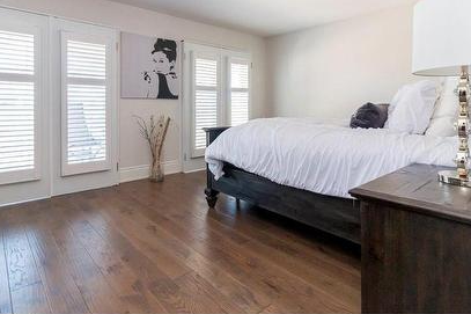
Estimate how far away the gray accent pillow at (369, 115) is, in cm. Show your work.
Endpoints: (351, 115), (388, 115)
Actual size: about 30.9 cm
Apparent size = 388 - 351 = 37 px
Focal length: about 280 px
Distance = focal length * actual size / apparent size = 280 * 30.9 / 37 = 233.8 cm
